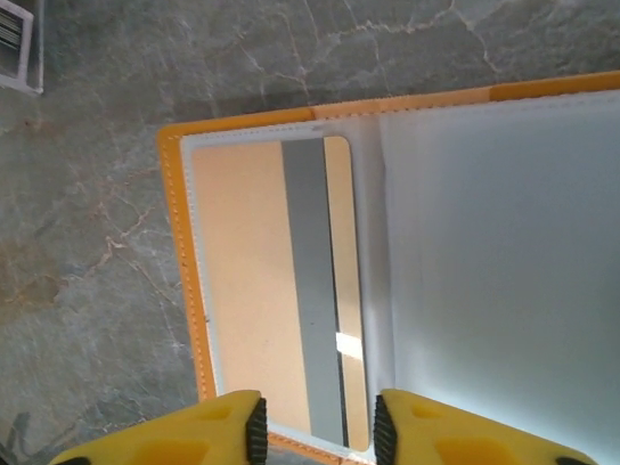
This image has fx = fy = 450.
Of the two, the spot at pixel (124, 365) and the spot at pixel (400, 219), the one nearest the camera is the spot at pixel (400, 219).
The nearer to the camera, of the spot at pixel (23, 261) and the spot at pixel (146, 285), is the spot at pixel (146, 285).
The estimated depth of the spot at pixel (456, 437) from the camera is 3 inches.
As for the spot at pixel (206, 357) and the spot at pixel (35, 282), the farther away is the spot at pixel (35, 282).
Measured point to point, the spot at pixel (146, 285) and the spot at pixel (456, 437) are 6 inches apart.
